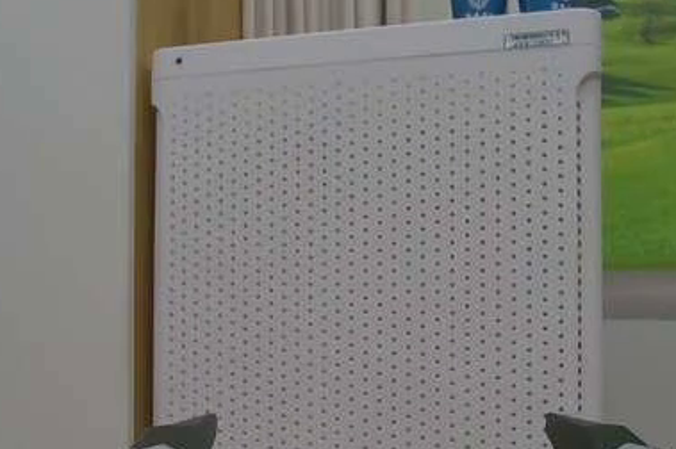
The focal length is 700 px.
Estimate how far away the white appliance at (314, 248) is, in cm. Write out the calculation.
Physical span ≈ 51.8 cm
Edges: (158, 250), (601, 247)
Apparent span = √((601 - 158)² + (250 - 247)²) = 443 px
Distance from the camera = focal length · physical span / apparent span = 700 · 51.8 / 443 = 81.9 cm
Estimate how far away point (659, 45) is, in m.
1.17
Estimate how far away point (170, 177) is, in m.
0.87
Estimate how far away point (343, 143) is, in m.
0.81
